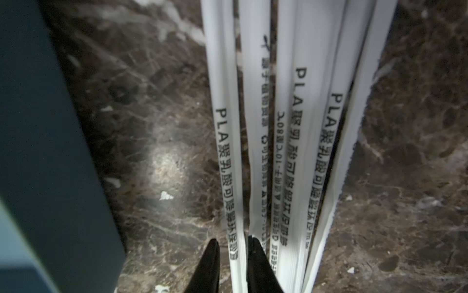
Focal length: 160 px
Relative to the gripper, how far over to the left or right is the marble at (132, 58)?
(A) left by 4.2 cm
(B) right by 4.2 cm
(A)
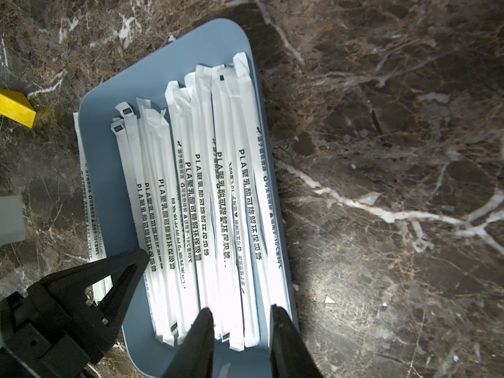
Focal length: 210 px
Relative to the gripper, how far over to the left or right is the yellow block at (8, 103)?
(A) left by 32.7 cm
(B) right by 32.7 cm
(A)
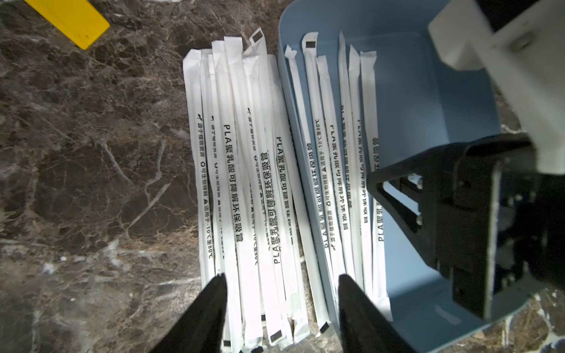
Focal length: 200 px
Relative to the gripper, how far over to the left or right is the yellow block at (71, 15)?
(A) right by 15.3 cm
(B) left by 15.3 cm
(B)
